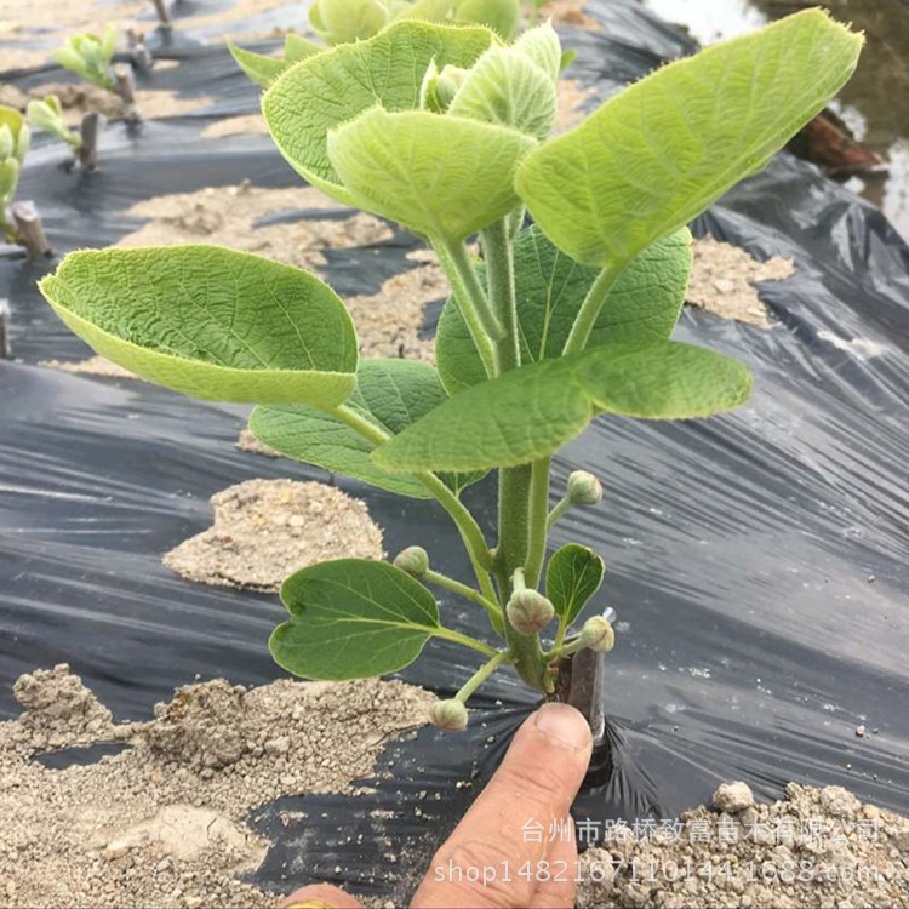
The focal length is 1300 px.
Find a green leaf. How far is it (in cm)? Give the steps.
Location: (566, 402)
Opposite edges: (373, 457), (744, 366)
Size in the image = sqrt((744 - 373)^2 + (457 - 366)^2) = 382 px
True size ≈ 8.0 cm
Depth = focal length * true size / size in the image = 1300 * 8.0 / 382 = 27.2 cm
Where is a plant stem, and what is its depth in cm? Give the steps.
Location: (440, 496)
Opposite edges: (343, 404), (493, 600)
Size in the image = sqrt((493 - 343)^2 + (600 - 404)^2) = 247 px
True size ≈ 6.4 cm
Depth = focal length * true size / size in the image = 1300 * 6.4 / 247 = 33.7 cm
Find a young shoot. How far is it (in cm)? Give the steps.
Location: (496, 321)
Opposite edges: (272, 649), (805, 12)
Size in the image = sqrt((805 - 272)^2 + (649 - 12)^2) = 831 px
True size ≈ 19.3 cm
Depth = focal length * true size / size in the image = 1300 * 19.3 / 831 = 30.2 cm
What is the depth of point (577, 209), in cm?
27.6
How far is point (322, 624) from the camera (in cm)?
35.6
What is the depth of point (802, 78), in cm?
26.1
